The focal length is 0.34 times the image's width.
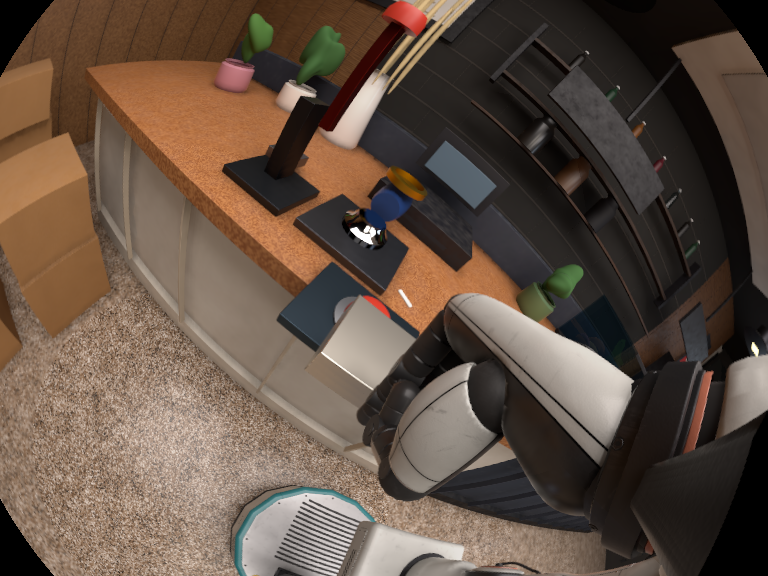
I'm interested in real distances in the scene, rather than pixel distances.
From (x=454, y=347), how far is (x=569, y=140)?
7.090 ft

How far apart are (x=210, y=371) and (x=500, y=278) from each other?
1.581 metres

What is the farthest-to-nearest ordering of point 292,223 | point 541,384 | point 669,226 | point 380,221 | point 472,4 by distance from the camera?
point 669,226
point 472,4
point 380,221
point 292,223
point 541,384

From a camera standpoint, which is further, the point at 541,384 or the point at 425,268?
the point at 425,268

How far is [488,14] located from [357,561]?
295.3cm

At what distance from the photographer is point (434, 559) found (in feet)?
1.124

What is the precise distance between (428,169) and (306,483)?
1595 mm

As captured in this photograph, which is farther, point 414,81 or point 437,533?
point 414,81

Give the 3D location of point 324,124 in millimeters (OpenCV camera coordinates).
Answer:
(-136, -374, 514)

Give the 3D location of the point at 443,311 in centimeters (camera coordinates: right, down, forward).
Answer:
(4.1, 1.6, 17.7)

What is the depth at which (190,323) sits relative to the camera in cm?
102.3

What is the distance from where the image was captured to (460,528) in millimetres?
1197

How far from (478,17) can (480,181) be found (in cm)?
170.4

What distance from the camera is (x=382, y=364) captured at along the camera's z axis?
0.952 feet

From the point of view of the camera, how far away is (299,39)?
1.623 meters

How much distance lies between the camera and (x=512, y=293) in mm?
1313

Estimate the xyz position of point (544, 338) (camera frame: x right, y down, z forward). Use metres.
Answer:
(0.061, 0.019, 0.086)

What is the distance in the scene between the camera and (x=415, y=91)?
67.75 inches

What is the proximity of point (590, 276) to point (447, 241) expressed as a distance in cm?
206.7

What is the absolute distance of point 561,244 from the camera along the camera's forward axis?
199.0 cm

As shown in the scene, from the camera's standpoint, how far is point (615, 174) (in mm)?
1048

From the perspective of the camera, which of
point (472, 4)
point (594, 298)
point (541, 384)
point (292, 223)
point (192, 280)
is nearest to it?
point (541, 384)

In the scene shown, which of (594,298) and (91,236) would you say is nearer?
(91,236)
